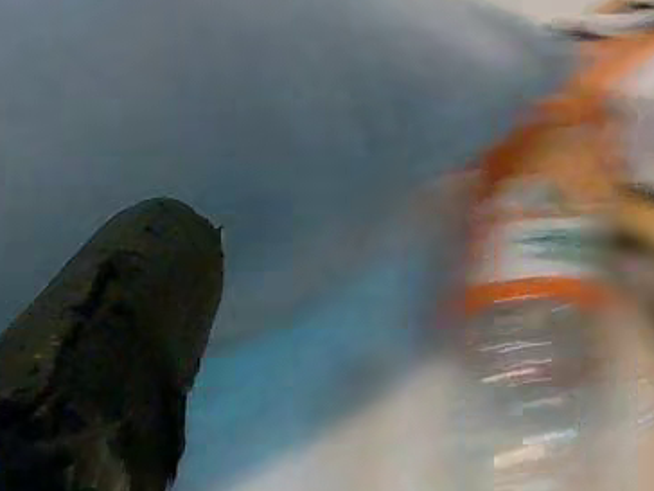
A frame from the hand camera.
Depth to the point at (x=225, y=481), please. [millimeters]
255
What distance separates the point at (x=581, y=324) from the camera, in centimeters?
24.1
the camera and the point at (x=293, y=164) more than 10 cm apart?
Yes.
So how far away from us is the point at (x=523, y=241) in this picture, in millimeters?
246
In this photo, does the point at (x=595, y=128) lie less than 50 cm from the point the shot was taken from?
Yes.
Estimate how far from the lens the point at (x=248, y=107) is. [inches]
8.0
